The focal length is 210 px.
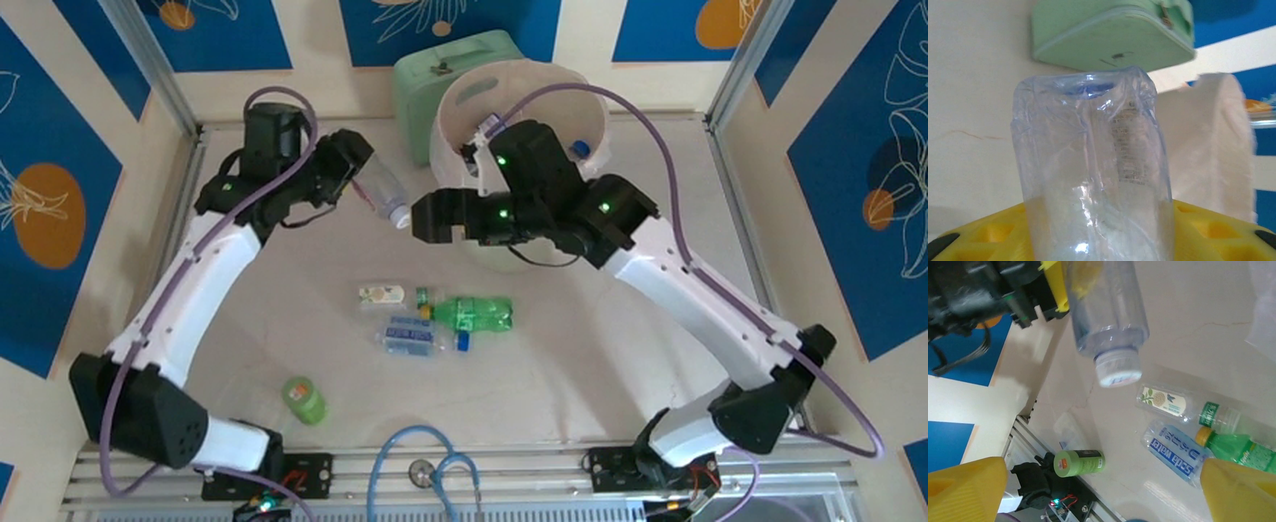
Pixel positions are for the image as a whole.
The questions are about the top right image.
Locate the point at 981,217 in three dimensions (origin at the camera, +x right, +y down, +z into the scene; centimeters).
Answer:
(-17.6, 12.8, 30.9)

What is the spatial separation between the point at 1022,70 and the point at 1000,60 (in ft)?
0.130

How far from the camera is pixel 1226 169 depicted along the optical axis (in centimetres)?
39.0

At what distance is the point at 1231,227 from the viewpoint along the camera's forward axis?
6.5 cm

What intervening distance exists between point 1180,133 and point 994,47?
0.313m

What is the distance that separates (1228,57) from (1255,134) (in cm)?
36.2

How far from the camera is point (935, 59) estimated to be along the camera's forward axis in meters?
0.280

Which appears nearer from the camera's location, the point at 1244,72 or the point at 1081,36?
the point at 1081,36

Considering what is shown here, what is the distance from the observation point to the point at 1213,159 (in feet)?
0.593

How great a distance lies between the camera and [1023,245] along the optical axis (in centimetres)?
6.1

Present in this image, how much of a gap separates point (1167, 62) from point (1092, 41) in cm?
18.1

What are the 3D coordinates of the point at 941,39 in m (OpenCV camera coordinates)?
(-0.218, -0.124, 0.287)

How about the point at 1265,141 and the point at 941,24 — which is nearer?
the point at 941,24

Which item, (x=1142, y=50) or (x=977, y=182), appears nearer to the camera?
(x=977, y=182)

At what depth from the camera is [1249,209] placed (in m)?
0.350

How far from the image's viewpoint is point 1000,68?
346 mm

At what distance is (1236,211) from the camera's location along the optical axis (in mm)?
355

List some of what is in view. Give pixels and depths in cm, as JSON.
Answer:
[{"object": "bin", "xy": [1216, 141], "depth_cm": 18.9}, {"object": "mint-green box", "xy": [1113, 38], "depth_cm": 30.8}]
